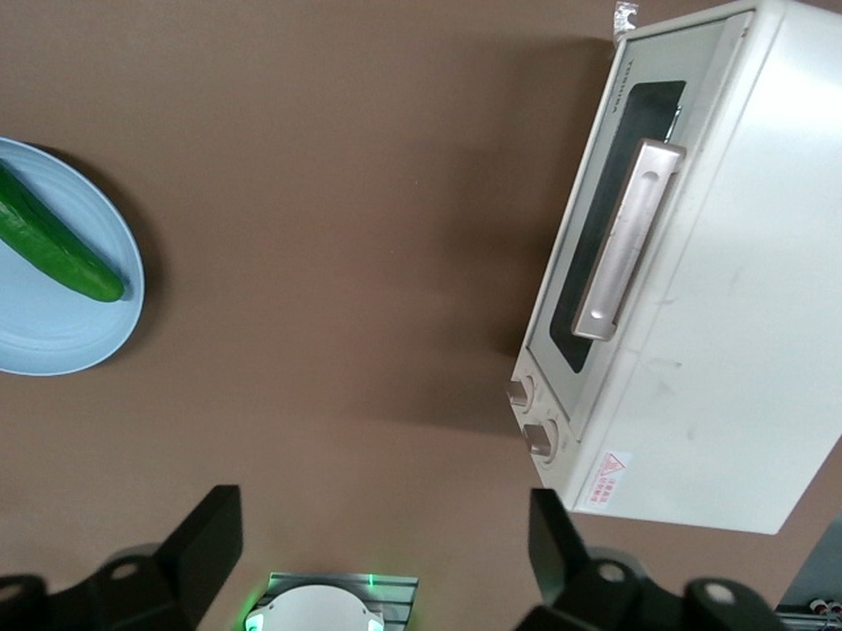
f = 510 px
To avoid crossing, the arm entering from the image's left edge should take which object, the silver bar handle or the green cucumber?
the green cucumber
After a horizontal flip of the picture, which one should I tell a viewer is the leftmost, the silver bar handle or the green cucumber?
the silver bar handle
